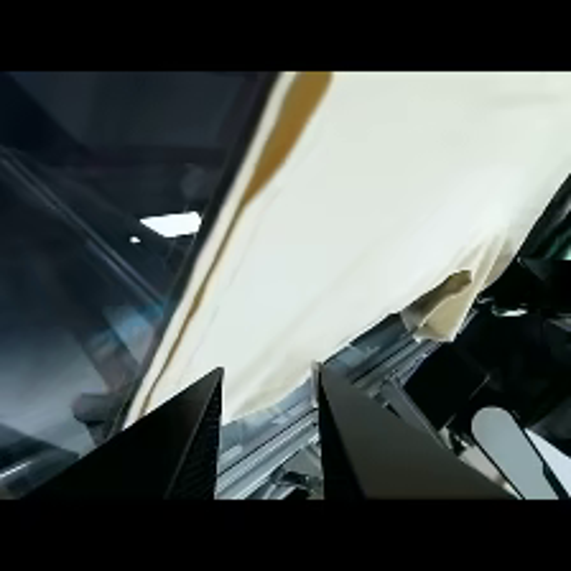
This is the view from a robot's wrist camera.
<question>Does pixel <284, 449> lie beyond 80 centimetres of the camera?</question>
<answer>nope</answer>
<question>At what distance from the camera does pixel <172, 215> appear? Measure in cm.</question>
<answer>22.1</answer>
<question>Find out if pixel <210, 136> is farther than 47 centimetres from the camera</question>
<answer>nope</answer>
